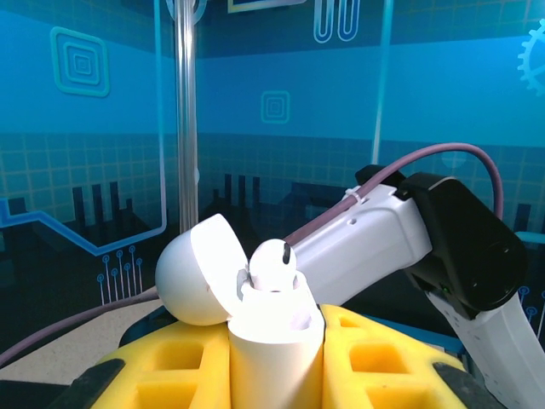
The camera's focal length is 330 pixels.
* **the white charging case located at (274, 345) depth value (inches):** 3
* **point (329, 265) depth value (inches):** 9
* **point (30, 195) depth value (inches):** 23
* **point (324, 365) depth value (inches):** 3
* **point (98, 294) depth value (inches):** 29
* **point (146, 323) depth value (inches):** 10
